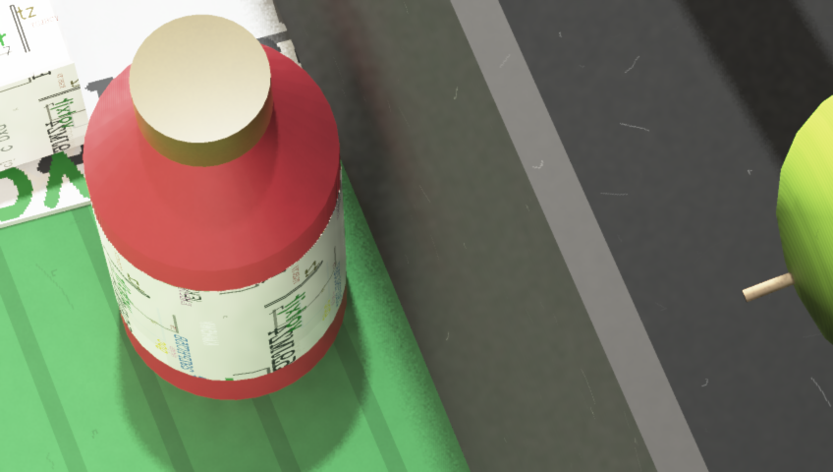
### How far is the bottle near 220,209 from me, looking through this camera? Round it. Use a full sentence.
Seen from the camera, the bottle near 220,209 lies at a depth of 0.64 metres.

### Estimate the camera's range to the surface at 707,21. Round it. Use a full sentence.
Looking through the camera, the surface at 707,21 is about 0.77 metres away.

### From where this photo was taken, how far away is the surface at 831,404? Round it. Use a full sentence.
From the lens, the surface at 831,404 is about 0.73 metres away.

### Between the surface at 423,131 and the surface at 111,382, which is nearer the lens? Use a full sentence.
From the camera's viewpoint, the closer of the surface at 111,382 and the surface at 423,131 is the surface at 423,131.

